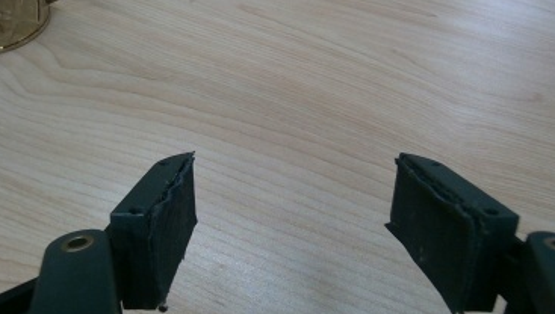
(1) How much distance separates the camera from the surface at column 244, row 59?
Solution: around 21.2 cm
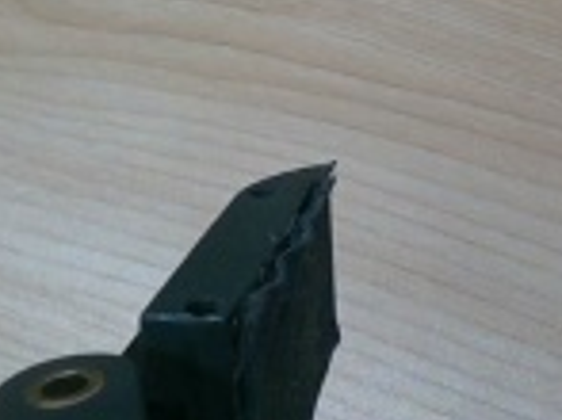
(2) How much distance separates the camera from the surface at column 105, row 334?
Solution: around 18.3 cm
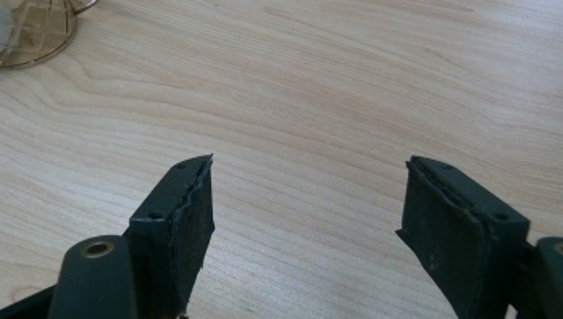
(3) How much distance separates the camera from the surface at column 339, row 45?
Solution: around 23.3 cm
